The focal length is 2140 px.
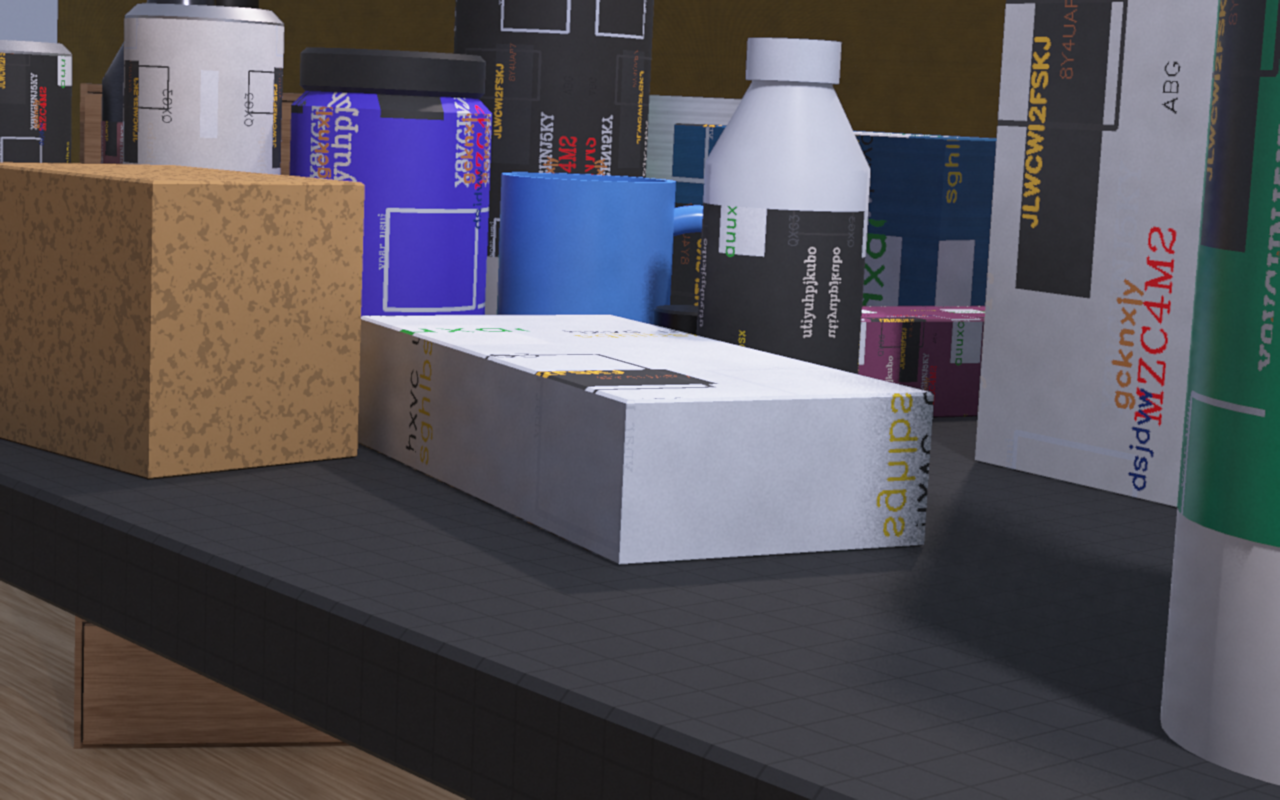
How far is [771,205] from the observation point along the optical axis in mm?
668

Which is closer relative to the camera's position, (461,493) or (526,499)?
(526,499)

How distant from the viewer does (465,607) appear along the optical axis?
0.458 m

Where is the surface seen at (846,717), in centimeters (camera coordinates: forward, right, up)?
(38.7, 3.7, -5.8)

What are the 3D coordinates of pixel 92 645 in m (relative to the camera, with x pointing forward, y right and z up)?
(2.397, -0.614, -0.275)

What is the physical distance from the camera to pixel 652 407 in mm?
502

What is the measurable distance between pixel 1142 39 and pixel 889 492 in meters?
0.173

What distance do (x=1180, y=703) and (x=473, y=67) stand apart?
0.429 meters

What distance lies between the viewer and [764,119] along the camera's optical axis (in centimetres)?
67.3

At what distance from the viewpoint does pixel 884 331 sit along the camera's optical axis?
0.765 meters

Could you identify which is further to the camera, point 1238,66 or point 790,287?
point 790,287

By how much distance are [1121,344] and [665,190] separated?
0.701 ft

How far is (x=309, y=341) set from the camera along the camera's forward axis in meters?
0.620

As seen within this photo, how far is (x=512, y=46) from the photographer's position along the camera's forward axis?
914 mm

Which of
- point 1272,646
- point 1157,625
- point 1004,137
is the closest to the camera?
point 1272,646

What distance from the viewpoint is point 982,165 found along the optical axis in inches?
36.24

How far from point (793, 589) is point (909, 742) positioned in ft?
0.385

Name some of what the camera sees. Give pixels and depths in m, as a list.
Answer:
- bottle (786, 213): 0.667 m
